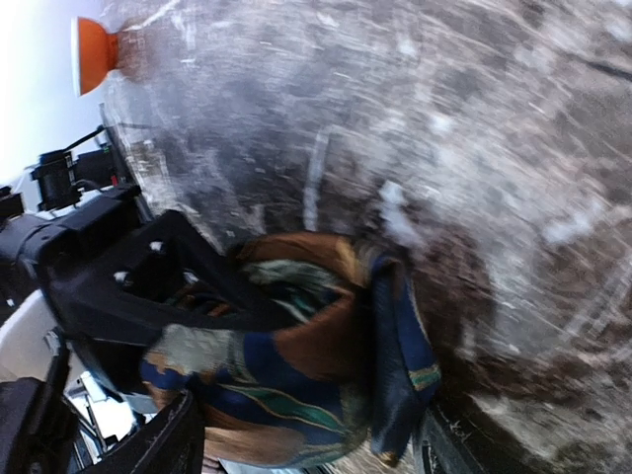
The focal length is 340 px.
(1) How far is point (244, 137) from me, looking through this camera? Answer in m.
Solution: Point (244, 137) lies at roughly 0.145 m from the camera.
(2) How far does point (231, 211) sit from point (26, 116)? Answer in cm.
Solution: As the crow flies, point (26, 116) to point (231, 211) is 65.2 cm.
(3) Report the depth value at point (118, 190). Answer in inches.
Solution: Point (118, 190) has a depth from the camera of 5.5 in.
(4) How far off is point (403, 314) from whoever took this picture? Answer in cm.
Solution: The depth of point (403, 314) is 8.4 cm.
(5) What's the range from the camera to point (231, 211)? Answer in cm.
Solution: In camera coordinates, point (231, 211) has a depth of 17.6 cm.
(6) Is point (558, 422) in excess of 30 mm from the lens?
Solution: Yes.
